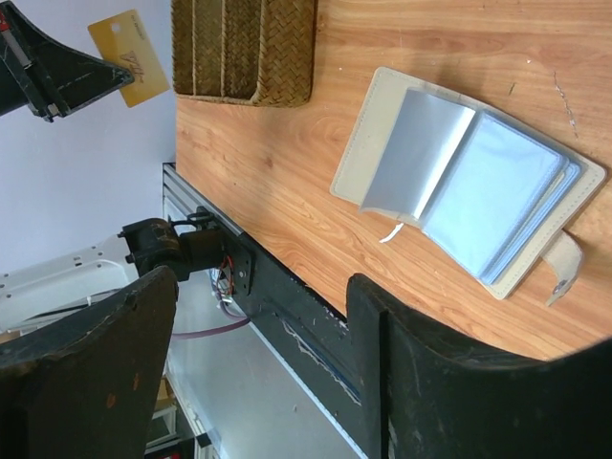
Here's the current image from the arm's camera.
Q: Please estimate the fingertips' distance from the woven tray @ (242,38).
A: 14.7 inches
